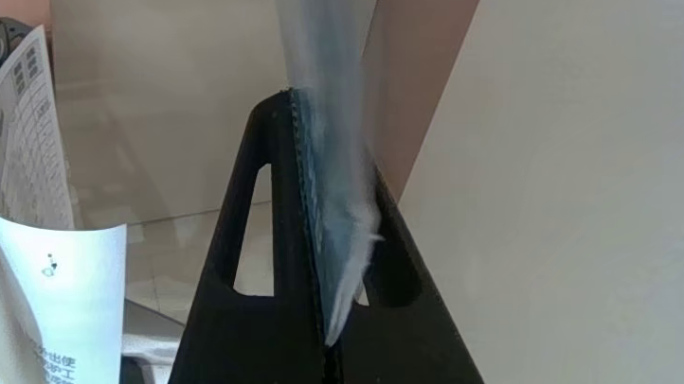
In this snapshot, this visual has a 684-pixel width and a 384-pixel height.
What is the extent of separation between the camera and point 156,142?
38.32 inches

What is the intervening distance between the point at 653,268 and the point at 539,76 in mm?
162

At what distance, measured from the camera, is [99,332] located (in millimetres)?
243

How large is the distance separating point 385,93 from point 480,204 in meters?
0.37

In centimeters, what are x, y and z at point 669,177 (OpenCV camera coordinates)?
(20.9, -1.1, 43.6)

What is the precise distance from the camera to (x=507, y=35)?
530 millimetres

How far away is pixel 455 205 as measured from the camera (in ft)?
2.23

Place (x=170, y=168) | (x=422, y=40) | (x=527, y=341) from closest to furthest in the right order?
(x=527, y=341) → (x=422, y=40) → (x=170, y=168)

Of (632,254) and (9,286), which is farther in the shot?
(632,254)

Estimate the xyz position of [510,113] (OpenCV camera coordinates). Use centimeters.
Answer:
(14.3, -6.9, 55.7)

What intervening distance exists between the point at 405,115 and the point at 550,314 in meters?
0.42

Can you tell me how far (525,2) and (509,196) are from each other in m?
0.18

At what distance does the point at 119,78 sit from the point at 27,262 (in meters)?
0.68

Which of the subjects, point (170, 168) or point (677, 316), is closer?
point (677, 316)

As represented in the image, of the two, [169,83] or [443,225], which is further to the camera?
[169,83]

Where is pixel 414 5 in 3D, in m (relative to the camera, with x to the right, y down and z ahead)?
(0.097, -0.258, 0.850)

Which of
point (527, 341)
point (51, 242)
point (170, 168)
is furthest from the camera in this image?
point (170, 168)

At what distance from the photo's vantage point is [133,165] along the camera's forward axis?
0.99m

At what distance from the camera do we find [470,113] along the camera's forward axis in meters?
0.61

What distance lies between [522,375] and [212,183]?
0.64m

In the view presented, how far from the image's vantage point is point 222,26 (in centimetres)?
85.7

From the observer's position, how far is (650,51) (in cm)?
41.9

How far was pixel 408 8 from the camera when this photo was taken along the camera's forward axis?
863 mm
